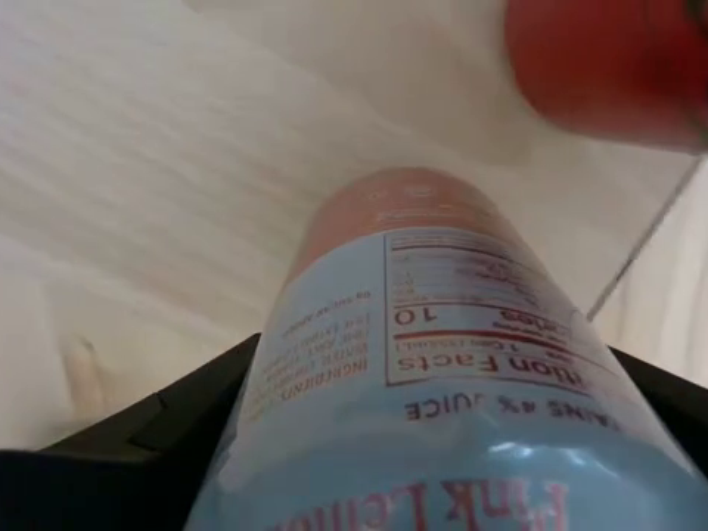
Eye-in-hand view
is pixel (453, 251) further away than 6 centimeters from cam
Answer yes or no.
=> Yes
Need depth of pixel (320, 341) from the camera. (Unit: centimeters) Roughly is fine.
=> 8 centimeters
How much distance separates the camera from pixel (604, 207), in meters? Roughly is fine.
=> 0.17 meters
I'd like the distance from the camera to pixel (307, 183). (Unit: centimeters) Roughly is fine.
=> 15 centimeters
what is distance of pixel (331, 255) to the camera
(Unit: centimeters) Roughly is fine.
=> 10 centimeters
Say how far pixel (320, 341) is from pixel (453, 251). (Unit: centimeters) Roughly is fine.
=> 3 centimeters
